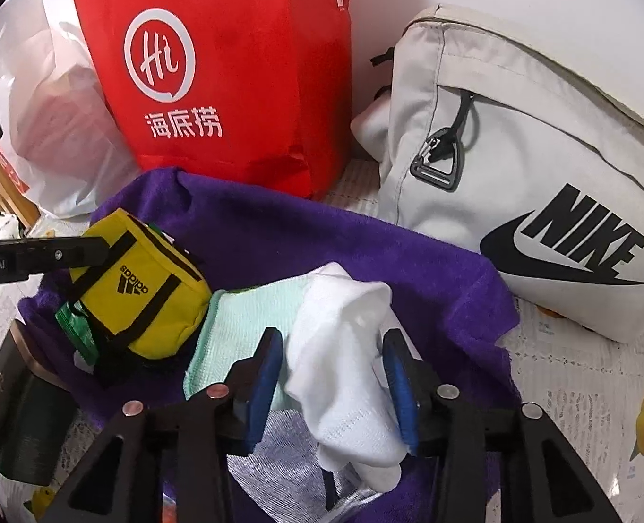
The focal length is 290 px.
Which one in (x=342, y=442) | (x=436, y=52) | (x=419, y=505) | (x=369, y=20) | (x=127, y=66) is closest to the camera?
(x=342, y=442)

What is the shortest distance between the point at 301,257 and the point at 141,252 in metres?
0.118

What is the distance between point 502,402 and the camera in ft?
0.361

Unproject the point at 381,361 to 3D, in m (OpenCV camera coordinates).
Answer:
(0.019, 0.033, 0.092)

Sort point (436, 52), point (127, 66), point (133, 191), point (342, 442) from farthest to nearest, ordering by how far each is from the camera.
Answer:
point (133, 191) → point (127, 66) → point (436, 52) → point (342, 442)

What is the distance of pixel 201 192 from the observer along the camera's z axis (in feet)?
0.806

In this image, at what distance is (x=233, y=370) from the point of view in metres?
0.085

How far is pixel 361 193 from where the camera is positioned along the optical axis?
268 mm

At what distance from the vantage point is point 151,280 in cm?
17.2

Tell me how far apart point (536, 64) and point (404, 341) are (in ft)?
0.564

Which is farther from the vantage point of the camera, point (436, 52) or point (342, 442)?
point (436, 52)

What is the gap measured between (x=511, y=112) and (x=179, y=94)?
229 mm

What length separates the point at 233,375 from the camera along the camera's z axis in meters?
0.082

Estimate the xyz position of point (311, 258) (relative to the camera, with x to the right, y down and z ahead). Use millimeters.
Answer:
(-8, -2, 216)

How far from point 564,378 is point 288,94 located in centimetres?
27.6

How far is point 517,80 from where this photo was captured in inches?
4.51

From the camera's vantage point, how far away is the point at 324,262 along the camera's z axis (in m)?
0.212

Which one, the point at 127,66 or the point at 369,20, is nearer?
the point at 127,66

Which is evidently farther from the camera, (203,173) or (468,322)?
(203,173)

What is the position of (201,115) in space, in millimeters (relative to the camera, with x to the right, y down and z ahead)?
(-94, -112, 191)

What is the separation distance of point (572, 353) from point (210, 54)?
338 mm

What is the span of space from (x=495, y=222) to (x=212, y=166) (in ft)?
0.733

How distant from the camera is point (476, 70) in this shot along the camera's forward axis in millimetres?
127
